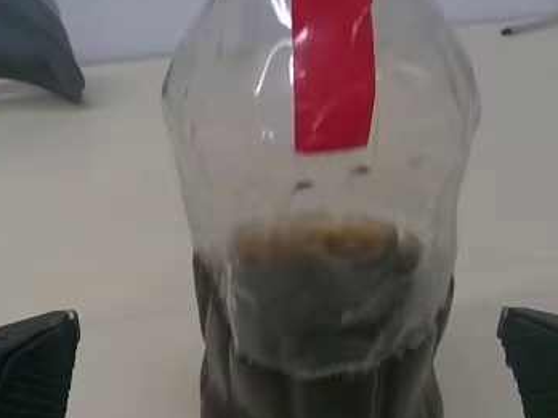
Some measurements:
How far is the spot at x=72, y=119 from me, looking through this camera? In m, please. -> Around 0.432 m.
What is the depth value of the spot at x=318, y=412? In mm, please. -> Around 124 mm.
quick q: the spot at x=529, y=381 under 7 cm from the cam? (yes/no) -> No.
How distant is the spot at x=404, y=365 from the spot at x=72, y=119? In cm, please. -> Around 36.1 cm.
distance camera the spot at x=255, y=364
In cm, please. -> Around 12.2 cm.
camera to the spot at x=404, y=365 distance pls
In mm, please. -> Around 124 mm.
